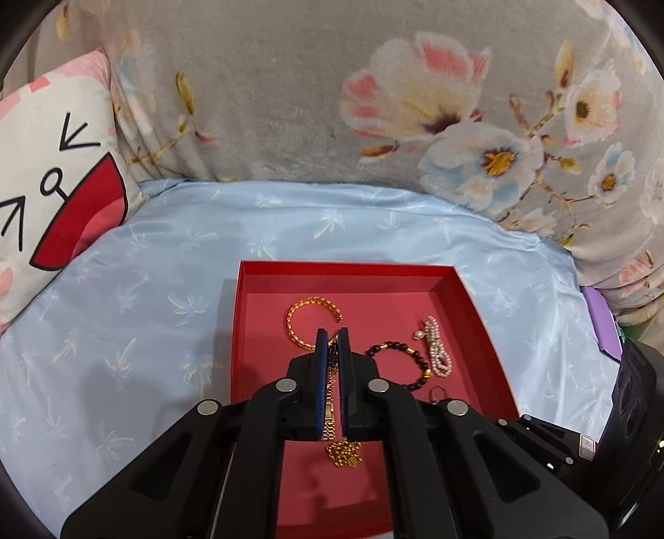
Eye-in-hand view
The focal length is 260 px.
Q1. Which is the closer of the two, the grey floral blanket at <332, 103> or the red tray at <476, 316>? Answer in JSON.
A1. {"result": "red tray"}

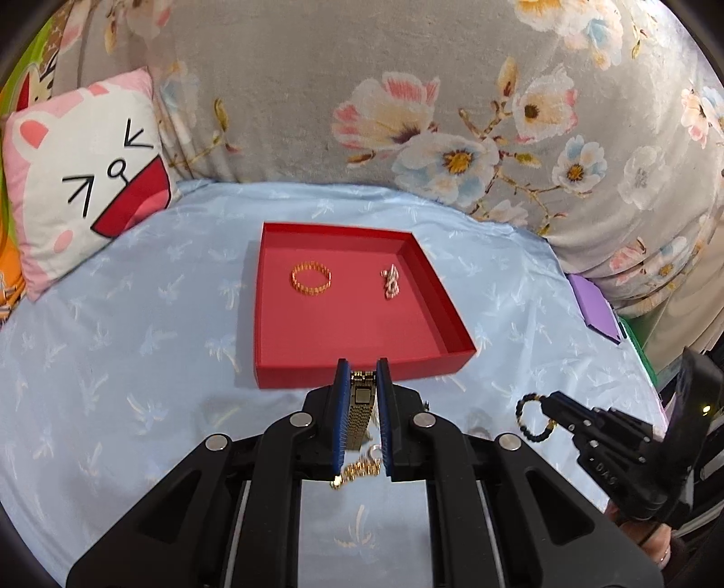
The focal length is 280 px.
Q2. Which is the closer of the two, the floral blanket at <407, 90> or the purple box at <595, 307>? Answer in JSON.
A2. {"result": "floral blanket"}

